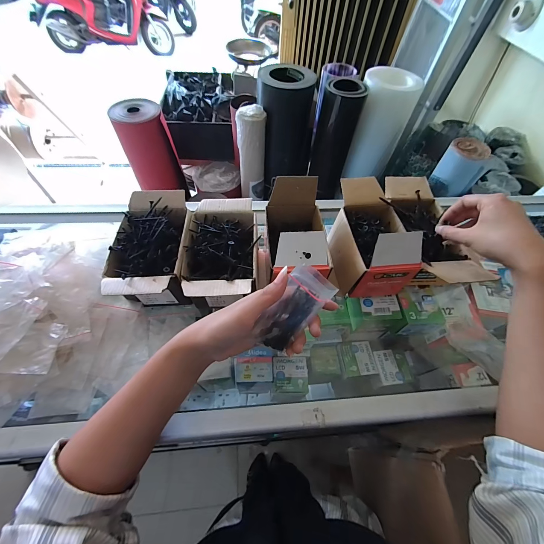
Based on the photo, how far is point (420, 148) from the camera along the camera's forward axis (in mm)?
1070

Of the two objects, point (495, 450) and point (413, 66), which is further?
point (413, 66)

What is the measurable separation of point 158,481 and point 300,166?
206.0cm

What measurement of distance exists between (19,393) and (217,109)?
1.56m

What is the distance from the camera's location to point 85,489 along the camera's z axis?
0.22 metres

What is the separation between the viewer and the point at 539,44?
0.97 meters

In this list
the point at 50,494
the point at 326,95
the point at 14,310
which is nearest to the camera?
the point at 50,494

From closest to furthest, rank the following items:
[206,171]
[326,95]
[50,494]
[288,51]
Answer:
[50,494]
[326,95]
[206,171]
[288,51]

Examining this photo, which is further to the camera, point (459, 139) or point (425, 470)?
point (459, 139)

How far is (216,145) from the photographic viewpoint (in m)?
1.53

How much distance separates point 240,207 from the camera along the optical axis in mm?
386

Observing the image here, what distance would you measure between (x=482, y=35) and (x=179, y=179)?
1.56 metres

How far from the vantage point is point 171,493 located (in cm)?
159.4

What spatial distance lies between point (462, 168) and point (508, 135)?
0.52 m

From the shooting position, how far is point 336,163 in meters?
1.20

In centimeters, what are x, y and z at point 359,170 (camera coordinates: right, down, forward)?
(43.0, -49.7, 127.4)

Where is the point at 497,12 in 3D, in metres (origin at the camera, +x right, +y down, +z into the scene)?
(0.970, -1.116, 1.117)

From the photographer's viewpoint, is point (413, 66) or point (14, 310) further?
point (413, 66)

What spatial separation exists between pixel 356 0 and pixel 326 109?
4.192ft

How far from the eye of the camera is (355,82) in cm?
103.8

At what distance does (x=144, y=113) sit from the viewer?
1.12 meters

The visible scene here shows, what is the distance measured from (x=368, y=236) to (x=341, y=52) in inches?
86.34

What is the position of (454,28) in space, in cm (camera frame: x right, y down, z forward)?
(81.0, -107.9, 115.4)
